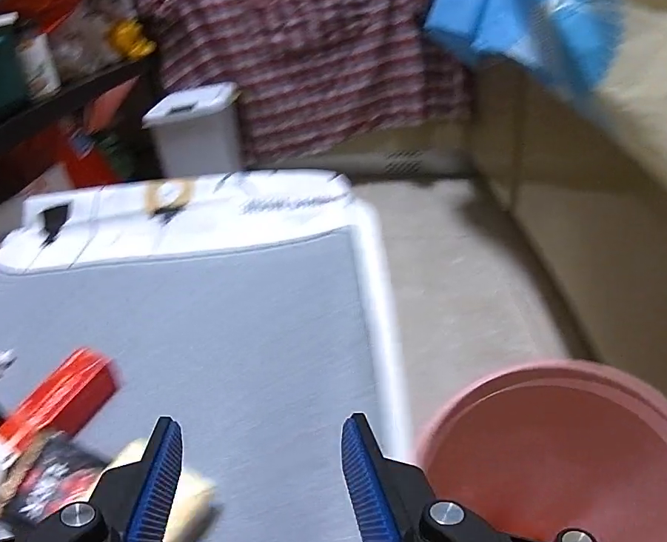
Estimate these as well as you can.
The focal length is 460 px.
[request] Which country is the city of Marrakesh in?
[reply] Marrakesh is in Morocco.
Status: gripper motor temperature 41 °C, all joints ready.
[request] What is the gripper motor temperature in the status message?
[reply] 41 °C
[request] What distance separates the grey-covered table at (261,323) from the camera?
[reply] The camera sees the grey-covered table at (261,323) at a depth of 0.330 m.
[request] What is the depth value of the surface at (514,463)?
[reply] Measured from the camera, the surface at (514,463) is 0.365 m away.
[request] is the camera less than 0.1 m away from the surface at (287,460)
[reply] No
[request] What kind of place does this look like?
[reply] It looks like a cluttered indoor room with a concrete-like floor.
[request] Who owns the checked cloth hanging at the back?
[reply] The photo can't show who owns the checked cloth.
[request] Guess how far the pink basin at (576,500) is from the lens.
[reply] The range from the camera to the pink basin at (576,500) is 0.356 m.
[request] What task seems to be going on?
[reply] Possibly picking up or sorting small items
